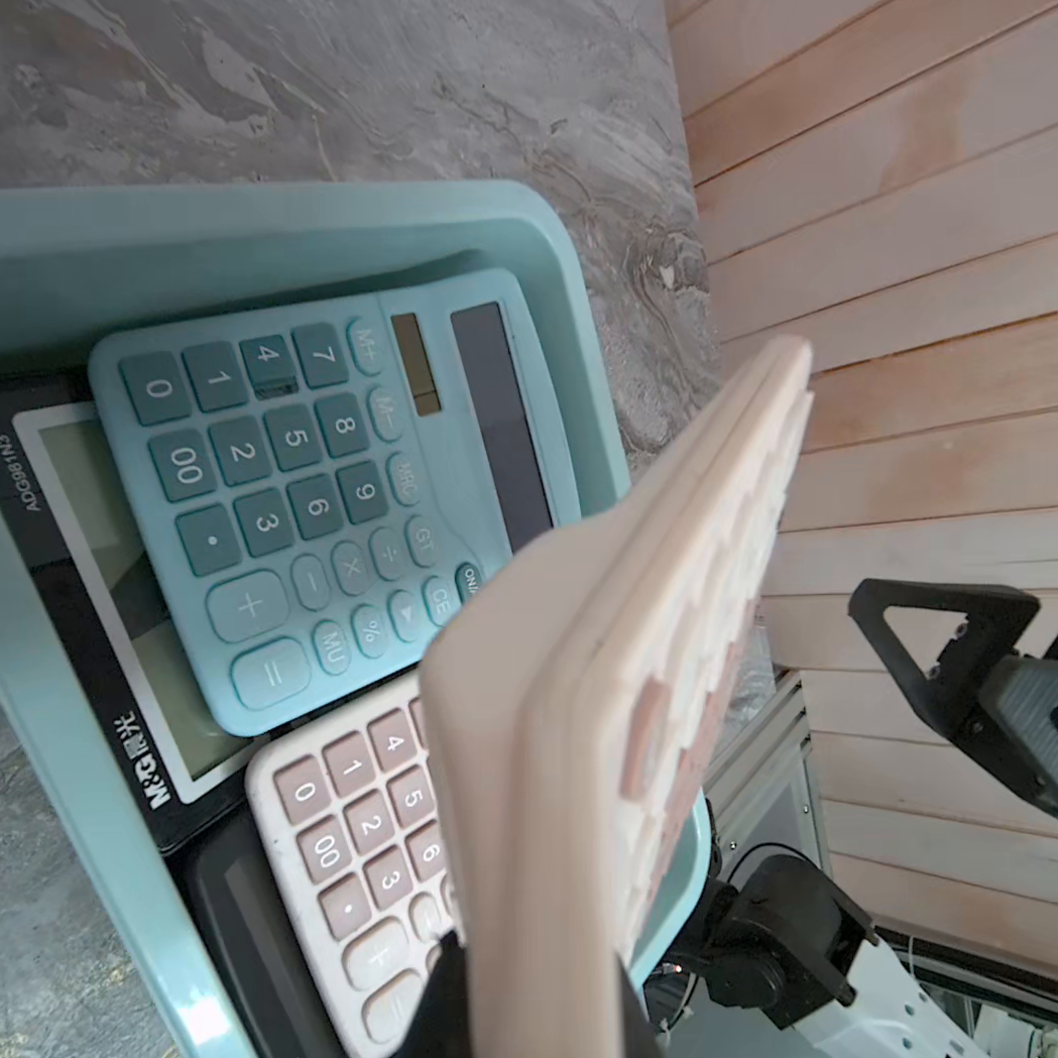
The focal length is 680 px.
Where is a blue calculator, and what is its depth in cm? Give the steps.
Position in the image: (337, 440)
Edge pixels: (147, 548), (557, 406)
Apparent size = √((557 − 147)² + (548 − 406)²) = 434 px
Real size ≈ 14.1 cm
Distance from the camera = focal length × real size / apparent size = 680 × 14.1 / 434 = 22.1 cm
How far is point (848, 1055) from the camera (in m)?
0.406
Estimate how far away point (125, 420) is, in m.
0.185
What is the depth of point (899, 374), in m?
0.577
